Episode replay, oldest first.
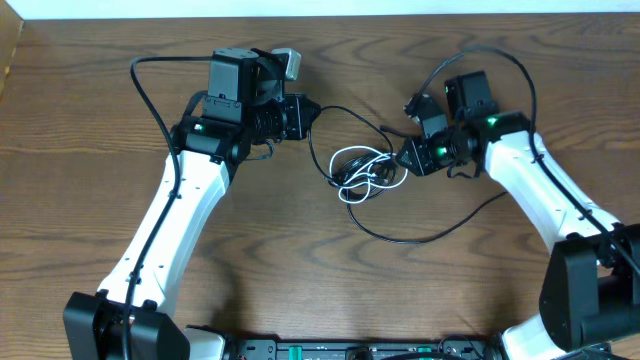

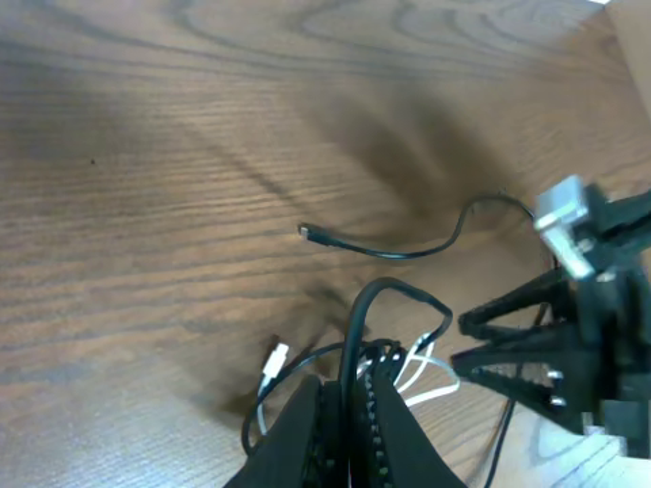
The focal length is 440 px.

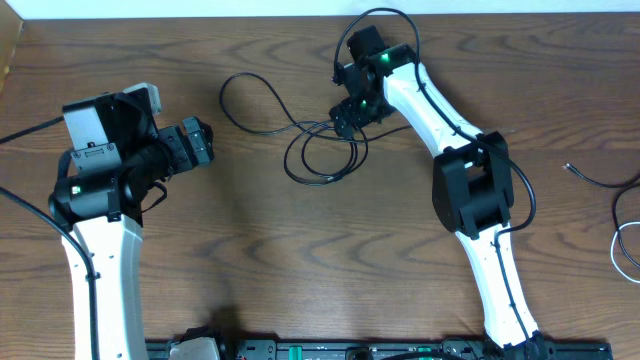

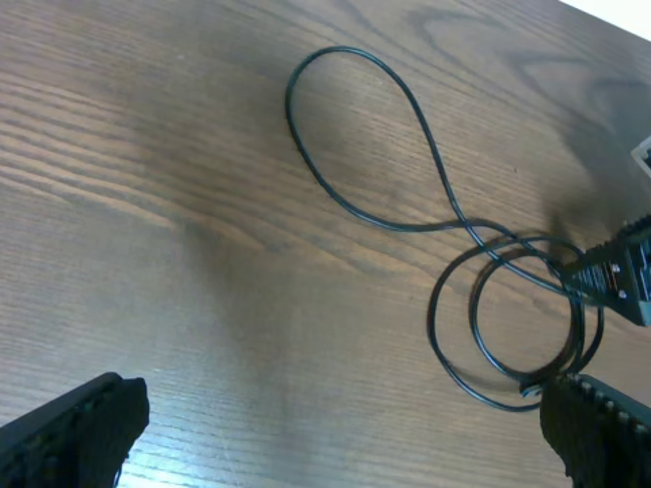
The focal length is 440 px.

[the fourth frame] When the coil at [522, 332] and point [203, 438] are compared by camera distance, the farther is the coil at [522, 332].
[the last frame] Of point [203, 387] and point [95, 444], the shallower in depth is point [95, 444].
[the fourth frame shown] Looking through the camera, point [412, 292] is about 36 centimeters away.
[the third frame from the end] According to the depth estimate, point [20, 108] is 28 centimeters from the camera.
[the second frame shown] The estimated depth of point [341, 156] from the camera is 39 centimeters.
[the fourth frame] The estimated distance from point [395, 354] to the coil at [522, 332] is 12 centimeters.
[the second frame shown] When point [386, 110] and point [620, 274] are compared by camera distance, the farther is point [386, 110].
